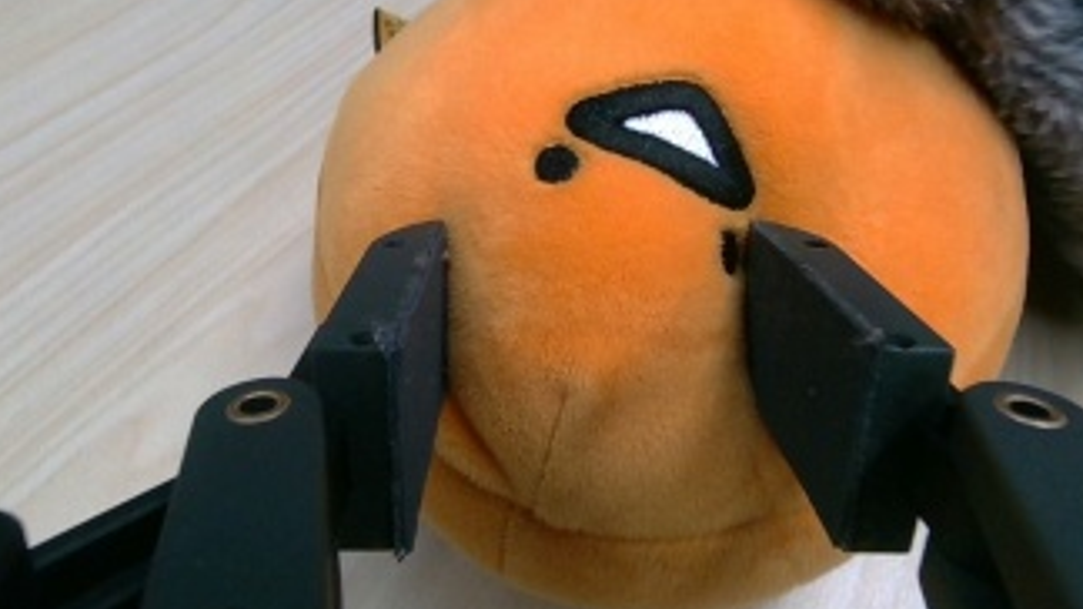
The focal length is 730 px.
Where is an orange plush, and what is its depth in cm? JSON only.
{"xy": [636, 95], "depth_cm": 10.1}
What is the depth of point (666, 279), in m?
0.10
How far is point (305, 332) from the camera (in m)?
0.18
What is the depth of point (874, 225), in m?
0.10
